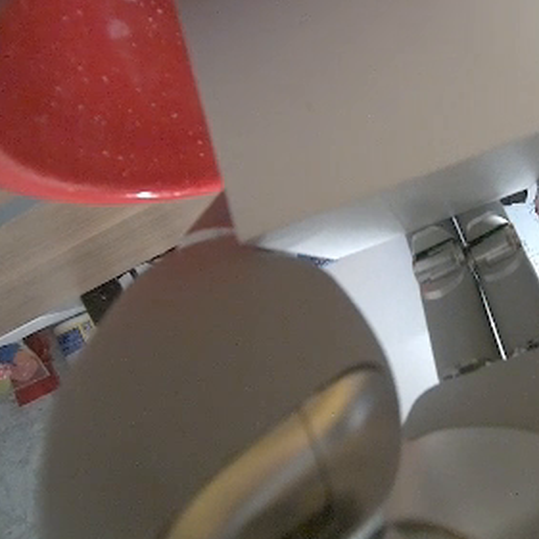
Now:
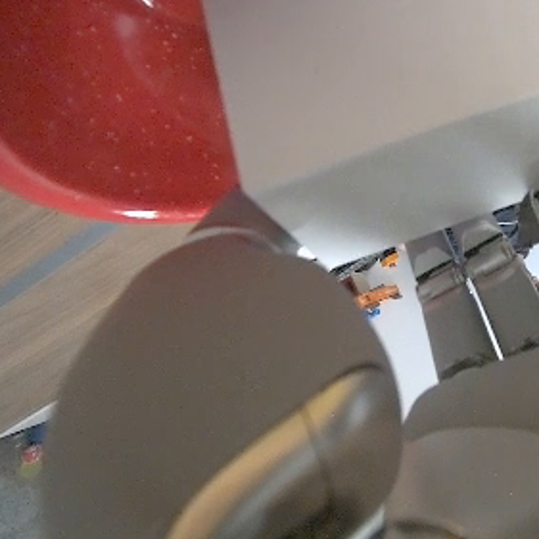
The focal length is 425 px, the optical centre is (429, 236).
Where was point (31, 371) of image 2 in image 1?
[0, 299]
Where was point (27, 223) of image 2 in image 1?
hidden
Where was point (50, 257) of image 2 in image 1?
[25, 198]
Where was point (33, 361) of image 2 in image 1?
[3, 291]
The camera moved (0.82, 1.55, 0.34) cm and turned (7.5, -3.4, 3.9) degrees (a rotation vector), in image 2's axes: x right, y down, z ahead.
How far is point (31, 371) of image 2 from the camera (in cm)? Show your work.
Same point in image 1: (0, 299)
Lens distortion: small, but non-square pixels can throw off triangulation
Estimated depth: about 39.7 cm
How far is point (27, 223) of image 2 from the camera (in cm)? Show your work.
Same point in image 1: hidden, so can't triangulate
Estimated depth: about 20.2 cm
